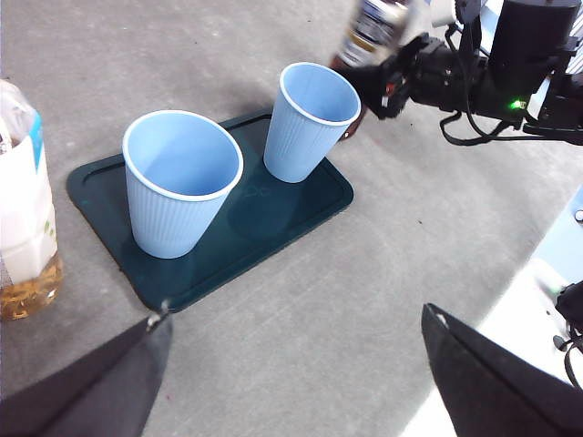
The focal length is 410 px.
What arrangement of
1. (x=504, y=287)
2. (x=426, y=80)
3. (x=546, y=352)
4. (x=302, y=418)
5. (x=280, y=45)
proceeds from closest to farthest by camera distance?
(x=302, y=418) < (x=426, y=80) < (x=546, y=352) < (x=504, y=287) < (x=280, y=45)

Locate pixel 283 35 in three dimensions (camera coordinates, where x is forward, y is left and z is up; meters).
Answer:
(0.641, 0.023, 0.285)

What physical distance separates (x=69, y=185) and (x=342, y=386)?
29.8 cm

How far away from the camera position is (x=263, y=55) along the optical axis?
1.940 feet

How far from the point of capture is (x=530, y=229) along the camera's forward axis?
0.59 meters

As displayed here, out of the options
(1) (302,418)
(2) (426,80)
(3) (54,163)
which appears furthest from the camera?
(2) (426,80)

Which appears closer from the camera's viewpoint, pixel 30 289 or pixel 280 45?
pixel 30 289

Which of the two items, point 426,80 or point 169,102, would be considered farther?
point 169,102

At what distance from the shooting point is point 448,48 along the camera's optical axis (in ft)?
1.35

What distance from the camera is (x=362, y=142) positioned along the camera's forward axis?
0.57 metres

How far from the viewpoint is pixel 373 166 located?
547mm

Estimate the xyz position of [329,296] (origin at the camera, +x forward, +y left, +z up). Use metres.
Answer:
(0.410, -0.031, -0.077)

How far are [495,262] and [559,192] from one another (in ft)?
0.84

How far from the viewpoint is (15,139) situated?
0.620ft

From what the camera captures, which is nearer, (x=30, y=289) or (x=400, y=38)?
(x=30, y=289)

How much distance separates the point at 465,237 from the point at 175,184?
1.207 feet

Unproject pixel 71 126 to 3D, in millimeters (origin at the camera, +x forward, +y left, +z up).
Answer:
(409, 223, 92)

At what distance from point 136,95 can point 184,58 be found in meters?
0.10

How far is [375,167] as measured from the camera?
0.55 m

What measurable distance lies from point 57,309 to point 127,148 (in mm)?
139

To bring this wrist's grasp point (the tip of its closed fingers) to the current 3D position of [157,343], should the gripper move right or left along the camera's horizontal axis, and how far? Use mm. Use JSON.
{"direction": "left", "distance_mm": 38}

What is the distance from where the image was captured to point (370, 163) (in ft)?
1.79

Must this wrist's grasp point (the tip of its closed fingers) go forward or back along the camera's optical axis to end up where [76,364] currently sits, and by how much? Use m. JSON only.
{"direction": "back", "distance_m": 0.034}

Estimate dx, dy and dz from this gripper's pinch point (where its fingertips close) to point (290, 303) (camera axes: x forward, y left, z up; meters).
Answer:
(0.266, 0.009, -0.050)

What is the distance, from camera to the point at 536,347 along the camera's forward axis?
0.47 m

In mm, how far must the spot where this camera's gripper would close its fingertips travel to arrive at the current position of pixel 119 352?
51

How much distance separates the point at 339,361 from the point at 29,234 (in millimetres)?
265
